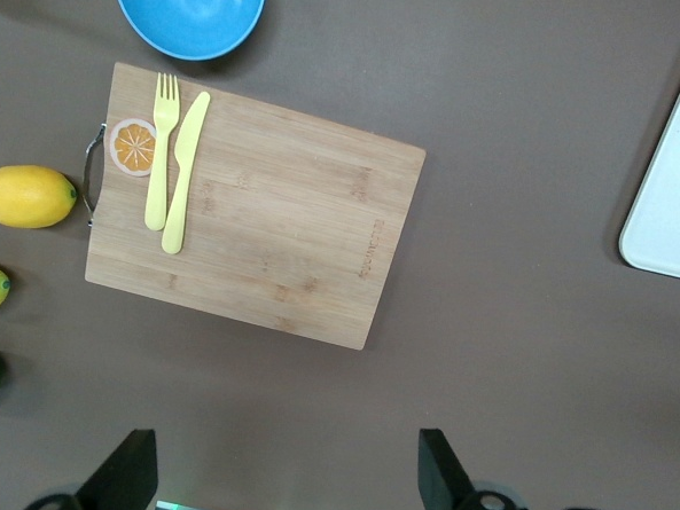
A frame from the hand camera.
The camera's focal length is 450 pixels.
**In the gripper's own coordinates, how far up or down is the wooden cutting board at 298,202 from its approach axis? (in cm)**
up 10.8 centimetres

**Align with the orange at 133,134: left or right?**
left

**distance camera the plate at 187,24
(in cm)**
42.8 centimetres

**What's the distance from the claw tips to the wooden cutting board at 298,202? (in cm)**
34.0 centimetres

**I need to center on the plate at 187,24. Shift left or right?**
left

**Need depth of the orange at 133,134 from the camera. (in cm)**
45.4 centimetres

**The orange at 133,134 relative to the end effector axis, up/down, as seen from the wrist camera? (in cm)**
up 17.6 centimetres

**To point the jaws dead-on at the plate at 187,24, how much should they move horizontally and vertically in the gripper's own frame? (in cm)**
left 11.6 centimetres, up 27.7 centimetres

